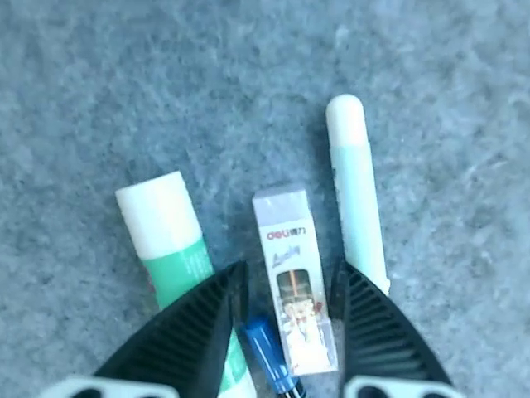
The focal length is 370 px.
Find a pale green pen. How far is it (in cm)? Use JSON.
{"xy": [355, 194], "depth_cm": 11.1}
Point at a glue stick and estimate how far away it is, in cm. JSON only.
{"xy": [171, 236], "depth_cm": 10.4}
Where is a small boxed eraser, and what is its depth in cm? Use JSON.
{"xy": [293, 274], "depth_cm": 11.0}
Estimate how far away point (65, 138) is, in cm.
11.5
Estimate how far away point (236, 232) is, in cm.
12.2
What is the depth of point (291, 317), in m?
0.113
